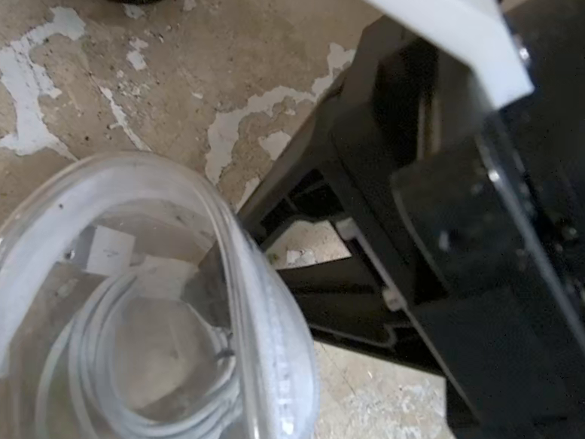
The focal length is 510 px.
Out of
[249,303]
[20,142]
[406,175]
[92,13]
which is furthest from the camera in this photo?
[92,13]

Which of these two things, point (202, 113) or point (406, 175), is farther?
point (202, 113)

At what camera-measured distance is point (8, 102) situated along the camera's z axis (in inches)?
6.48

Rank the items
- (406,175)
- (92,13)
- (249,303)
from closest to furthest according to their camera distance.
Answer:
1. (406,175)
2. (249,303)
3. (92,13)

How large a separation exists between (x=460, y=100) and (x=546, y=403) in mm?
48

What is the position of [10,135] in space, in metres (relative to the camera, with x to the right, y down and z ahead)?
(-0.093, -0.026, 0.162)

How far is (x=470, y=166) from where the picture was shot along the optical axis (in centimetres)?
6.6

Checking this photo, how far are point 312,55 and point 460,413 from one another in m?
0.183

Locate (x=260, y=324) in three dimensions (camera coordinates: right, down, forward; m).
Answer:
(-0.006, 0.018, 0.095)

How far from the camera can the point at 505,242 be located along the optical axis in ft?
0.231

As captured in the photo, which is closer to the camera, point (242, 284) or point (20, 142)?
point (242, 284)

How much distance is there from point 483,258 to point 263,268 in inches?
1.92

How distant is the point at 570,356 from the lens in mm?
78

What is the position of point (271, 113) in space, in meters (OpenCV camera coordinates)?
(-0.010, -0.043, 0.219)

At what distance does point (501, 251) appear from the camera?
0.234ft

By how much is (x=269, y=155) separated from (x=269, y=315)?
0.400ft

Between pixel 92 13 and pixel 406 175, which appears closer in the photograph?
pixel 406 175

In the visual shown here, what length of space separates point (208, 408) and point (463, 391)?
8.8cm

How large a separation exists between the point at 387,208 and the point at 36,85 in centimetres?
13.6

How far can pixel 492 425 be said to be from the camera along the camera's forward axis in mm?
91

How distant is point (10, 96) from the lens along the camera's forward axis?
0.165m

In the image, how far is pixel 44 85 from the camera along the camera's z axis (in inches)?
6.80

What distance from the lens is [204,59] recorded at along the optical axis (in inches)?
8.27
